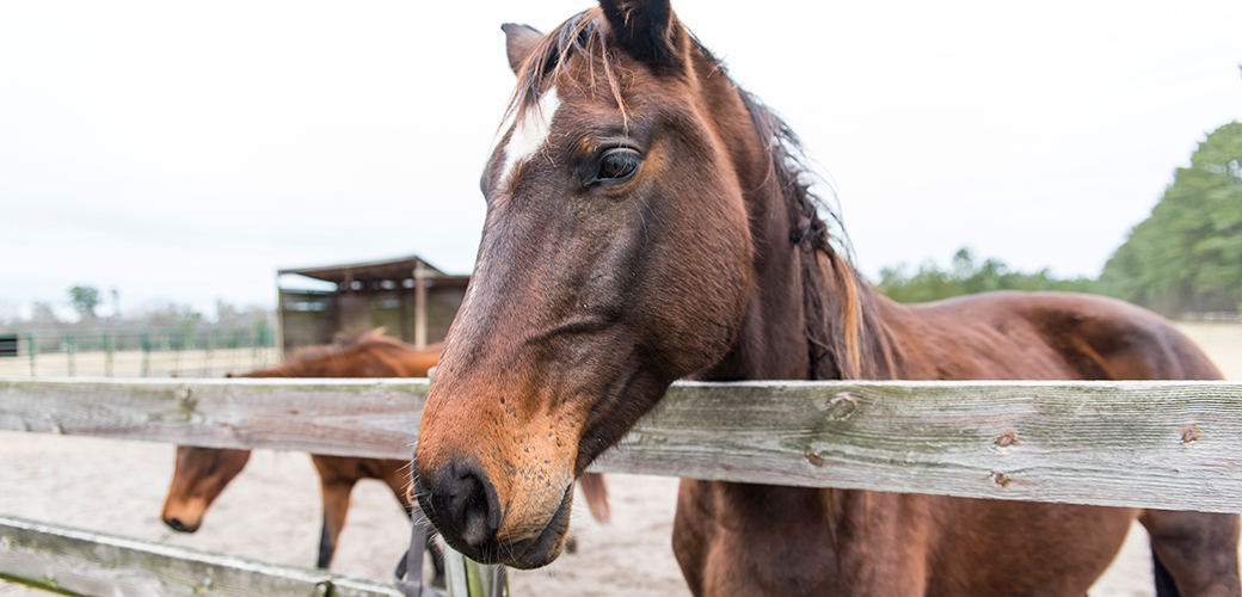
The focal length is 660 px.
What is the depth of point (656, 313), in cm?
104.4
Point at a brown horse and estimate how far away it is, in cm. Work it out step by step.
Pixel: (334, 472)
Opposite edges: (174, 472), (598, 475)
Span in pixels = sqrt((598 - 174)^2 + (475 - 472)^2) = 424 px
Real span: about 190.0 cm
Depth = focal length * real span / span in pixels = 660 * 190.0 / 424 = 295.8 cm
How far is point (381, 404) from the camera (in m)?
1.467
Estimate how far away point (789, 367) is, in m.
1.282
